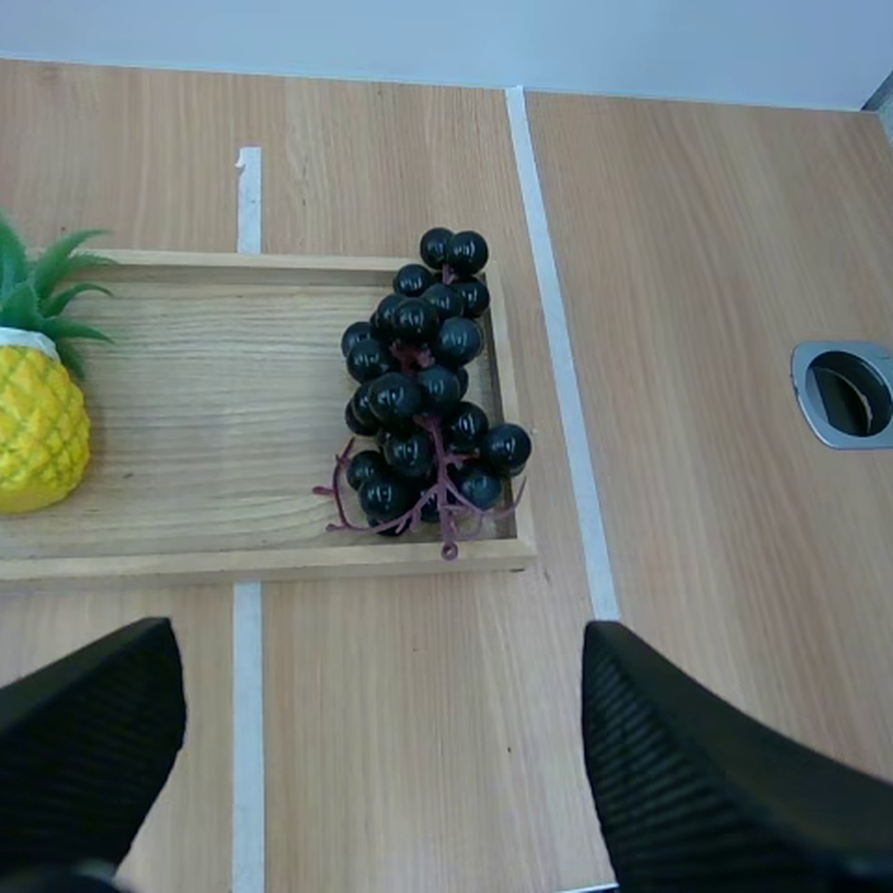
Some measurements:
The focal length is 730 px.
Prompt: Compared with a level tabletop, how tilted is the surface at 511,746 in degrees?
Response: 0 deg.

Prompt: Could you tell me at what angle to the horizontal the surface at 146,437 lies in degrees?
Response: 0 deg.

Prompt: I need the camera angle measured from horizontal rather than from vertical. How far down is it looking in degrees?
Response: 66 deg.

